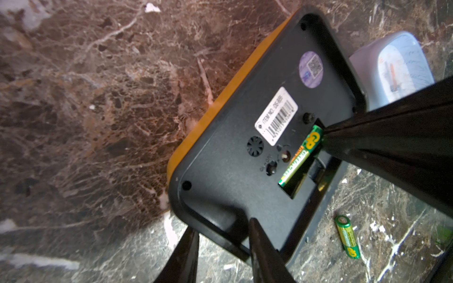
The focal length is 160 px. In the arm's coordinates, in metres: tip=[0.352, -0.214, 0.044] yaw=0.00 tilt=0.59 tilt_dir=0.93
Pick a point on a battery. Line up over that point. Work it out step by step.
Battery: at (342, 220)
Going straight down, the gripper lands at: (222, 227)
Offset right in the image ≈ 0.153 m
Offset up in the image ≈ -0.037 m (measured in the arm's xy plane; from this camera angle, the point appears above the landing spot)
Image right, in the arm's axes = (cos(yaw), sin(yaw)) = (cos(0.00), sin(0.00)) = (1.000, 0.000)
Image up, in the arm's axes = (-sin(yaw), cos(yaw)) = (0.000, 1.000)
Move = offset right × image right + offset up × image up = 0.153 × (1.000, 0.000) + (-0.037) × (0.000, 1.000) = (0.153, -0.037) m
Goal = tip + move = (0.352, -0.214) + (0.153, -0.037) = (0.505, -0.251) m
Length of the move = √(0.153² + (-0.037)²) = 0.157 m
Already lined up (within 0.02 m)? 0.157 ≥ 0.02, so no
